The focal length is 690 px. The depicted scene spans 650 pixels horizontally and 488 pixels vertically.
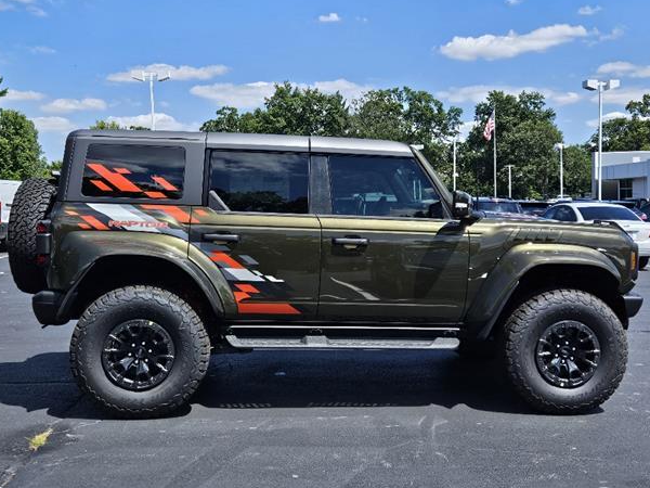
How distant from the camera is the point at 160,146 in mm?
4967

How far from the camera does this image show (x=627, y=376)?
6153 millimetres

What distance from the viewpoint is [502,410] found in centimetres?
515

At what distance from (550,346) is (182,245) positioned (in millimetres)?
2736

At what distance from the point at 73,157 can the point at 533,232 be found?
10.9 ft

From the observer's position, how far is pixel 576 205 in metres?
16.6

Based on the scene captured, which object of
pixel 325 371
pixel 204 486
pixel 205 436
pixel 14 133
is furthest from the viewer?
pixel 14 133

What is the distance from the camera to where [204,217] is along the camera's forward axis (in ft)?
15.9

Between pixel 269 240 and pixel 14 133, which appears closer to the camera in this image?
pixel 269 240

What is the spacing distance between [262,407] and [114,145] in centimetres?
221

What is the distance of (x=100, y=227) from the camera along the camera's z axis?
479 centimetres

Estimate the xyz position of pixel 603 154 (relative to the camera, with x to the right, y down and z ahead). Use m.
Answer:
(27.66, -8.86, 68.91)

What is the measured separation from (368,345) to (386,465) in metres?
1.00

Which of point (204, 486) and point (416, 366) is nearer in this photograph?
point (204, 486)

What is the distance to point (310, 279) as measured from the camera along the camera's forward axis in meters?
4.88

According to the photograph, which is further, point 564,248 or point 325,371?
point 325,371

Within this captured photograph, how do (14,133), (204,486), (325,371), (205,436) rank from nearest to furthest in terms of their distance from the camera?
(204,486), (205,436), (325,371), (14,133)

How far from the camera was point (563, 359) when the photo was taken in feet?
16.6

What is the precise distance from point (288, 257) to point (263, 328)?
561 millimetres

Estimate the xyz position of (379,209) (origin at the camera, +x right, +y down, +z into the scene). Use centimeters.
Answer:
(40, -25, 504)

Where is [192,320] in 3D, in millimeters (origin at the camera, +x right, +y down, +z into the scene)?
(-928, 534, 4851)

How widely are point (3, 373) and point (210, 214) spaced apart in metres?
2.82

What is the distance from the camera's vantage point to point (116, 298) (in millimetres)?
4839
